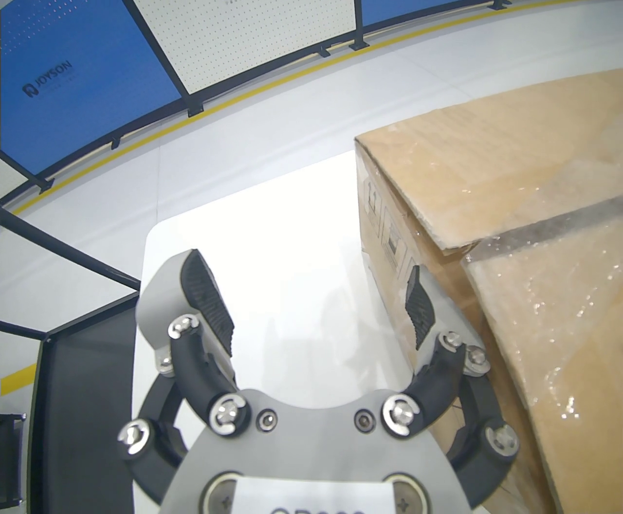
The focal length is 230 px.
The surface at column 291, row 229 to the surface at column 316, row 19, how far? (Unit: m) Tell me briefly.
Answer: My estimate is 2.24 m.
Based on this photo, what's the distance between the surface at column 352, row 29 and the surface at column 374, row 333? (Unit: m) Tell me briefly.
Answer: Around 2.53 m.
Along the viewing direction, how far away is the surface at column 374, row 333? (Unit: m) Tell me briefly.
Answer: It's roughly 0.26 m from the lens.
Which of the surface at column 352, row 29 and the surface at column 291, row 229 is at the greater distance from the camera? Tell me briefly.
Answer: Farther: the surface at column 352, row 29
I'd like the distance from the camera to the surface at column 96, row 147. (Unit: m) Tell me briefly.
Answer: The surface at column 96, row 147 sits about 1.83 m away.
